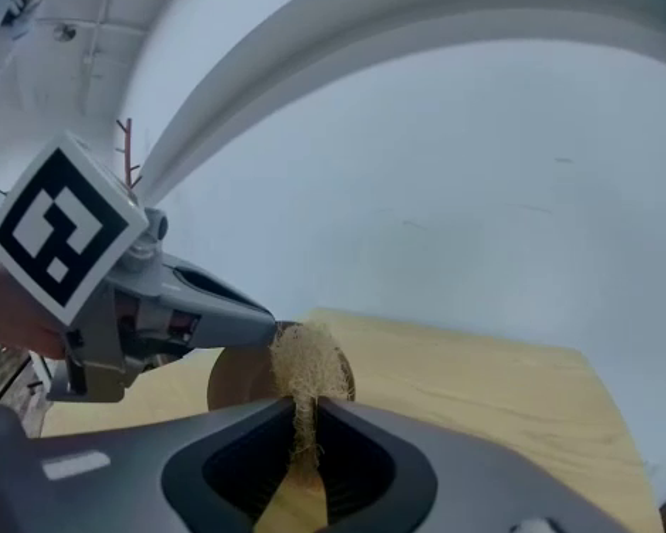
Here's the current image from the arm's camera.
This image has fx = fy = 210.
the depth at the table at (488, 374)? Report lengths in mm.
about 229 mm
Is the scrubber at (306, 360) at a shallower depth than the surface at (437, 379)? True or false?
true
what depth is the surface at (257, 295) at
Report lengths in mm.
about 706 mm
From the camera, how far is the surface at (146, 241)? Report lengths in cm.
about 10.4 cm
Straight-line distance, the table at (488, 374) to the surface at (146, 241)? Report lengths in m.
about 0.377 m
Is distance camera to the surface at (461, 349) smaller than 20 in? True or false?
true
